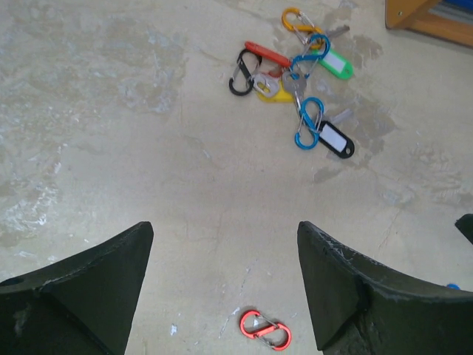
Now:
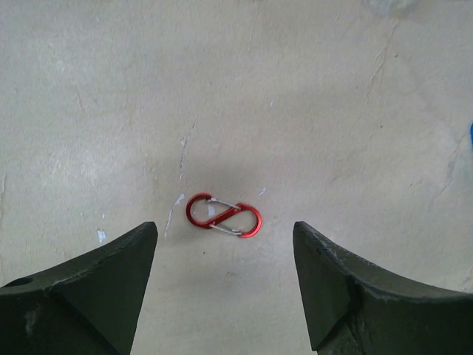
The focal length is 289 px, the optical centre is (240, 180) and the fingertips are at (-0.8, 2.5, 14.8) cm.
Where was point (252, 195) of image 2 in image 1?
[287, 316]
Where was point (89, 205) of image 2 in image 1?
[171, 304]
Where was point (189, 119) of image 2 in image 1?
[255, 254]
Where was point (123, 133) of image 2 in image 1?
[209, 256]
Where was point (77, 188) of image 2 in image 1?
[167, 290]
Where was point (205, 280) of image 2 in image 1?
out of view
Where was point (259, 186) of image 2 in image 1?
[292, 311]
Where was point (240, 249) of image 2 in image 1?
out of view
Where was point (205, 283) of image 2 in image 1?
out of view
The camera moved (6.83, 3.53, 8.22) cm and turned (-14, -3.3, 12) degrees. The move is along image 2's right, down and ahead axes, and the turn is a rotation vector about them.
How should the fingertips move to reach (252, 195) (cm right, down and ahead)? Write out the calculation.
Match in image 1: (287, 316)
Lens distortion: small
Corrected for the turn = (287, 316) rotated by (14, 3.3, -12) degrees = (319, 226)
Shift in x = 319 − 252 = 67 px
Pixels from centre = 319 − 240 = 79 px
Depth = (focal length × move right − pixels from centre × move ahead) ÷ shift = (289 × 6.83 − 79 × 8.22) ÷ 67 = (1973.87 − 649.38) ÷ 67 = 1324.49 ÷ 67 = 19.8 cm
Right of the camera = (x − centre x) × depth ÷ focal length = (252 − 240) × 19.8 ÷ 289 = 0.8 cm
Down from the camera = (y − centre y) × depth ÷ focal length = (195 − 180) × 19.8 ÷ 289 = 1.0 cm
From the fingertips = (right, down, depth) − fingertips = (0.8, 1.0, 19.8) − (-0.8, 2.5, 14.8) = (1.6, -1.5, 5.0) cm
Between the fingers? no
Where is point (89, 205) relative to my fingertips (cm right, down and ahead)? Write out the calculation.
Match in image 1: (171, 304)
Lens distortion: small
Corrected for the turn = (171, 304) rotated by (14, 3.3, -12) degrees = (211, 235)
Shift in x = 211 − 89 = 122 px
Pixels from centre = 211 − 240 = -29 px
Depth = (focal length × move right − pixels from centre × move ahead) ÷ shift = (289 × 6.83 − (-29) × 8.22) ÷ 122 = (1973.87 − (-238.38)) ÷ 122 = 2212.25 ÷ 122 = 18.1 cm
Right of the camera = (x − centre x) × depth ÷ focal length = (89 − 240) × 18.1 ÷ 289 = -9.5 cm
Down from the camera = (y − centre y) × depth ÷ focal length = (205 − 180) × 18.1 ÷ 289 = 1.6 cm
From the fingertips = (right, down, depth) − fingertips = (-9.5, 1.6, 18.1) − (-0.8, 2.5, 14.8) = (-8.7, -0.9, 3.3) cm
Between the fingers? no
